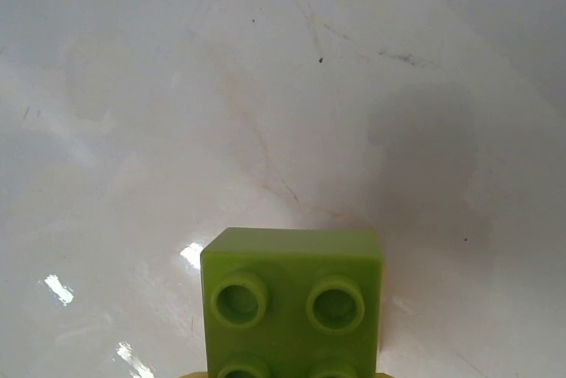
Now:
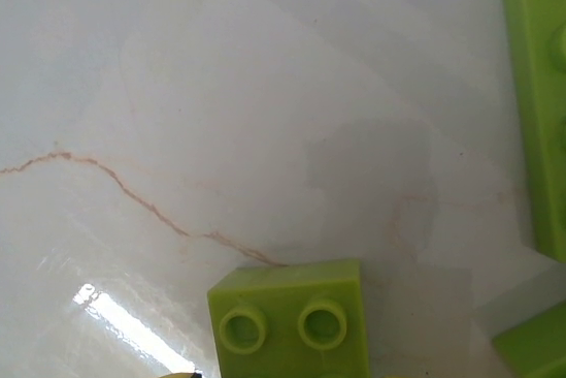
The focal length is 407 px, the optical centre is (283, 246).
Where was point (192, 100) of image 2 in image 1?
out of view
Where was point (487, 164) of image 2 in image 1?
out of view
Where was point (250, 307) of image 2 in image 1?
moved
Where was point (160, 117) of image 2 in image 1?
out of view
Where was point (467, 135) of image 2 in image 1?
out of view
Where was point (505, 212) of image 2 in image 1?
out of view
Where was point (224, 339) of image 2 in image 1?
moved
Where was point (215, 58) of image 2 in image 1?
out of view
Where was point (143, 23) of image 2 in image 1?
out of view
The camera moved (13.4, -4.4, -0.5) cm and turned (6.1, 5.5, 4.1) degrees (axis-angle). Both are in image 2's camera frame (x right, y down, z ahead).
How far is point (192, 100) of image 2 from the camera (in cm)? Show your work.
Same point in image 1: out of view, so can't triangulate
Depth ≈ 9.7 cm
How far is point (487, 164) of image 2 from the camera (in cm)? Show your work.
Same point in image 1: out of view, so can't triangulate
Depth ≈ 8.8 cm
